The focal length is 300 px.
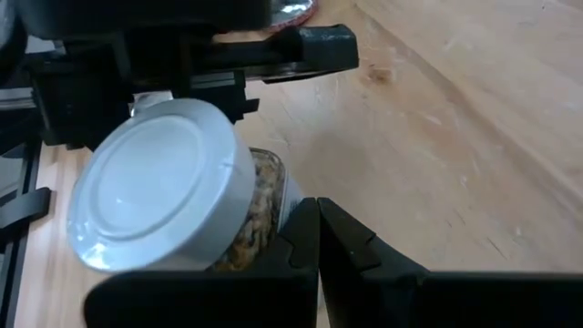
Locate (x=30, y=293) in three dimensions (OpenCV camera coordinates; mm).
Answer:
(-174, 88, 198)

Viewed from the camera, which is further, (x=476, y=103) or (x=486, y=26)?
(x=486, y=26)

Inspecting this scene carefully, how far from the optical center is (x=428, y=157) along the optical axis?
0.160 meters

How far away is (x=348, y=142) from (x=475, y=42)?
10.6 centimetres

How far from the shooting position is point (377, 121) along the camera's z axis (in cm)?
18.1

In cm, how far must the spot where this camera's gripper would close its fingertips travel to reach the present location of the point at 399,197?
6.5

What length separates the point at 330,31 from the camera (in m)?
0.145

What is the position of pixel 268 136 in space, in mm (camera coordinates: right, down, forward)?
(-14, -18, 203)

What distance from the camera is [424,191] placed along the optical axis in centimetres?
15.2

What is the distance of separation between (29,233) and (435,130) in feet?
0.983

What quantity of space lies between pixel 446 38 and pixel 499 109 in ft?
0.216

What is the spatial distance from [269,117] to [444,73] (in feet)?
0.383

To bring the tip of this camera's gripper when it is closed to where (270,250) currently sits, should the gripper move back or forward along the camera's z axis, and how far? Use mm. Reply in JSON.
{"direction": "back", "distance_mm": 42}

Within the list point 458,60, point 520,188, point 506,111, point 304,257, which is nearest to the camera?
point 304,257

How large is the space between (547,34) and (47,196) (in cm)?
37.0

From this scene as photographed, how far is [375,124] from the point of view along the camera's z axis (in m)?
0.181

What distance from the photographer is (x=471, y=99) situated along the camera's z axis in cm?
16.9

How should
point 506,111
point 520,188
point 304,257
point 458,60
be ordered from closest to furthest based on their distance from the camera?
1. point 304,257
2. point 520,188
3. point 506,111
4. point 458,60

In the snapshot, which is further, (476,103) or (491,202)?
(476,103)

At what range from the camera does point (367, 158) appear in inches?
6.74

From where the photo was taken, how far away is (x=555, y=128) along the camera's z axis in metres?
0.147

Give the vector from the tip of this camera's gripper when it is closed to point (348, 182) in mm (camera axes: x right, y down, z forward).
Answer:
(23, -7, 58)

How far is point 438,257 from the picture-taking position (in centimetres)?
13.5

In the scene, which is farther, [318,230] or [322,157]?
[322,157]

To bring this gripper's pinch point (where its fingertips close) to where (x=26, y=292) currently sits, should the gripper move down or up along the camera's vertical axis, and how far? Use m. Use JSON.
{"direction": "down", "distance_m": 0.069}

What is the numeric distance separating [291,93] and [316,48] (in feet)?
0.255

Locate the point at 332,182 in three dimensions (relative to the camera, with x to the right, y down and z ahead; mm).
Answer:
(25, 12, 170)
